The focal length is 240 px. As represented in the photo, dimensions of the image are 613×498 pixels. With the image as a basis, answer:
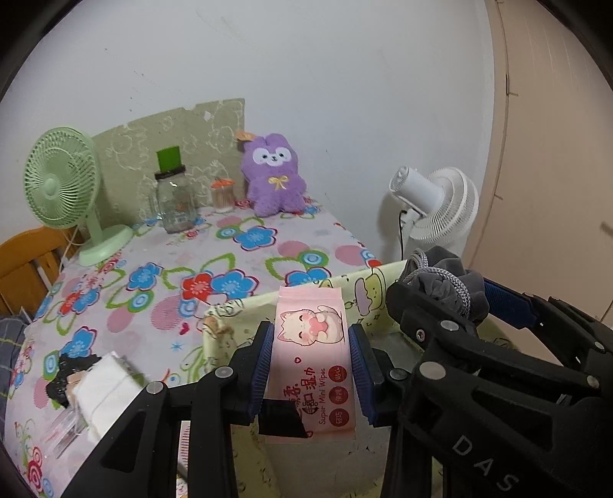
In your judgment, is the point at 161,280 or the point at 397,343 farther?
the point at 161,280

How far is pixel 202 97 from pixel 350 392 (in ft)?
2.11

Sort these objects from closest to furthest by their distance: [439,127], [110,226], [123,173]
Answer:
1. [123,173]
2. [110,226]
3. [439,127]

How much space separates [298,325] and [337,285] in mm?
69

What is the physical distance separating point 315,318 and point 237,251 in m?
0.30

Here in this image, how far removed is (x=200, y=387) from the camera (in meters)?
0.06

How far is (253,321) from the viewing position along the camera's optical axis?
0.530ft

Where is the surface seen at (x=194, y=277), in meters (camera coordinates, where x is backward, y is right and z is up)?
(-0.335, -0.177, -0.016)

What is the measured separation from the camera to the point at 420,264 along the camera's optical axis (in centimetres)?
12.5

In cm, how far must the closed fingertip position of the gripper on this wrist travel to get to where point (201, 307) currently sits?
21.0

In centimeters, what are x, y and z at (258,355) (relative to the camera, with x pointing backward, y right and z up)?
(-8.7, -2.0, -3.5)

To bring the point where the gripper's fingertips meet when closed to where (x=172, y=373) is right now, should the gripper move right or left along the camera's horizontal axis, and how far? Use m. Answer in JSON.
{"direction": "left", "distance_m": 0.145}

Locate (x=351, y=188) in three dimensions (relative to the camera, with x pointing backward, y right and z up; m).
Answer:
(-0.719, 0.137, 0.253)

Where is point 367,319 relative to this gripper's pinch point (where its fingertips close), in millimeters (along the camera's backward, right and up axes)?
(-80, 55, -13)

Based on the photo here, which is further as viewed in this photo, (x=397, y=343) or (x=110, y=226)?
(x=110, y=226)

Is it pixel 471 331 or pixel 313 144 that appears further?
pixel 313 144

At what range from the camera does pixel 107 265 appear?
365 mm

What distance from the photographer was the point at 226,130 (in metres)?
0.50

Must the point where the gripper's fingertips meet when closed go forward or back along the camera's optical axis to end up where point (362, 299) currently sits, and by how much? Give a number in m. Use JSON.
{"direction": "forward", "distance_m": 0.067}

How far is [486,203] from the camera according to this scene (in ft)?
2.82

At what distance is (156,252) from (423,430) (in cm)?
49.1

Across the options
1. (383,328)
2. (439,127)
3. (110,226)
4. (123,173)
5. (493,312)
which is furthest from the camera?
(439,127)

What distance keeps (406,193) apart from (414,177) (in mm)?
52

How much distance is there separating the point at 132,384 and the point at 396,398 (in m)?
0.21

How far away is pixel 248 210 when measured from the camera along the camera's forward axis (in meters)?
0.55

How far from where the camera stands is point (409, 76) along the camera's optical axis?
531 millimetres

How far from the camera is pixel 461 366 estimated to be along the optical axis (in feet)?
0.20
